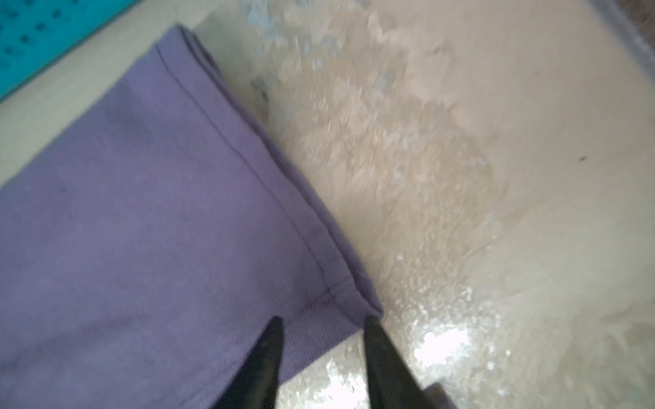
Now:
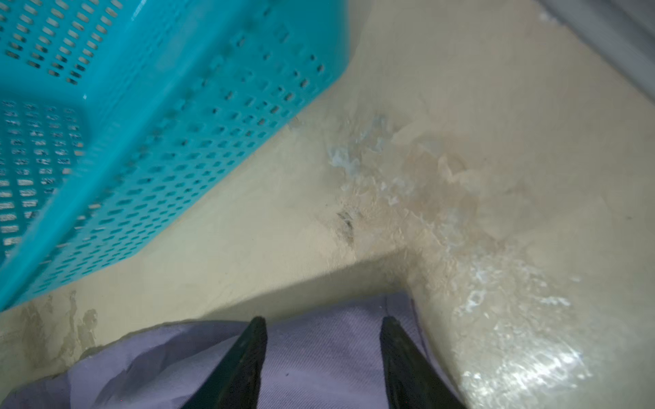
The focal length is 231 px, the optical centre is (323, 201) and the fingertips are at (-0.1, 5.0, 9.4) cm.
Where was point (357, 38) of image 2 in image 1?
out of view
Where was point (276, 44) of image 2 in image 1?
out of view
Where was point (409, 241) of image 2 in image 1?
[334, 110]
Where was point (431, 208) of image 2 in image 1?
[359, 70]
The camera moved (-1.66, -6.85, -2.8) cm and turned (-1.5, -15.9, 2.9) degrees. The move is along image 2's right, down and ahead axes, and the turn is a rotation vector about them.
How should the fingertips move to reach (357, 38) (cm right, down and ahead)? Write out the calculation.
Match in image 1: out of view, so can't triangulate
Estimated depth ≈ 14.8 cm
Right of the camera ≈ 2.2 cm
Down from the camera ≈ -9.8 cm
From the fingertips = (right, down, depth) − fingertips = (2.2, -9.8, 14.8) − (-0.1, 5.0, 9.4) = (2.3, -14.8, 5.4) cm
Would the fingertips close on that exact spot? no
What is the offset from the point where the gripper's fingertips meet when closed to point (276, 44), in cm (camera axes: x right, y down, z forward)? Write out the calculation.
Match in image 1: out of view, so can't triangulate
Estimated depth ≈ 8.7 cm
Right of the camera ≈ -1.8 cm
Down from the camera ≈ -5.6 cm
From the fingertips = (right, down, depth) − fingertips = (-1.8, -5.6, 8.7) − (-0.1, 5.0, 9.4) = (-1.7, -10.6, -0.7) cm
Would the fingertips close on that exact spot? no
